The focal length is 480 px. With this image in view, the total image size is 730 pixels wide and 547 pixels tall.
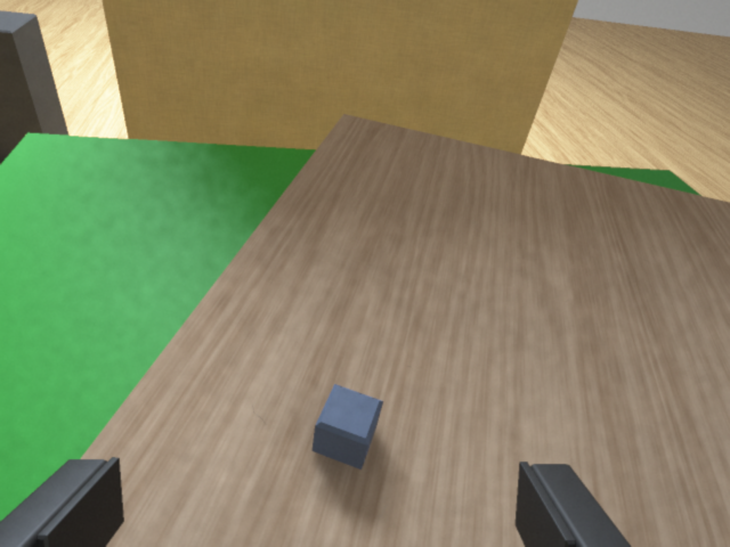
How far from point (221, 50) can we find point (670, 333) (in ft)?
1.737

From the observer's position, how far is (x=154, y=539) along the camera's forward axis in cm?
14.9

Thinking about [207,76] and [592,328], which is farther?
[207,76]

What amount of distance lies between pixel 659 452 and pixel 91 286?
261 mm

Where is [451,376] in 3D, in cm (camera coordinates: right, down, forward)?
(3.8, 4.6, 21.4)

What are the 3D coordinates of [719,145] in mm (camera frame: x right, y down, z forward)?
(1721, -623, 2351)

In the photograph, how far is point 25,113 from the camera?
1320mm

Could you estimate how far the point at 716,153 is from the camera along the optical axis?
2263 mm

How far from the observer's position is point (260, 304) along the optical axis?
0.232 meters

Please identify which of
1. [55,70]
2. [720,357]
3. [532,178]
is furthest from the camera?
[55,70]

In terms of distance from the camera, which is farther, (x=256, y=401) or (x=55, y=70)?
(x=55, y=70)

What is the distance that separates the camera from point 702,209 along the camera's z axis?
0.375m

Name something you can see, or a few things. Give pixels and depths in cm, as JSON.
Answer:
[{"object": "cube", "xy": [347, 426], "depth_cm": 16.6}]

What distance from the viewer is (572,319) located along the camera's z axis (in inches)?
10.01

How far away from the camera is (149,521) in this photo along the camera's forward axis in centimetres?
15.3

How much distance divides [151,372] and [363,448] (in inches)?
3.65

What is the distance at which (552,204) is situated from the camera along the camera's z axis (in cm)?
34.8

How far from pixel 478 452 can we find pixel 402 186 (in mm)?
200
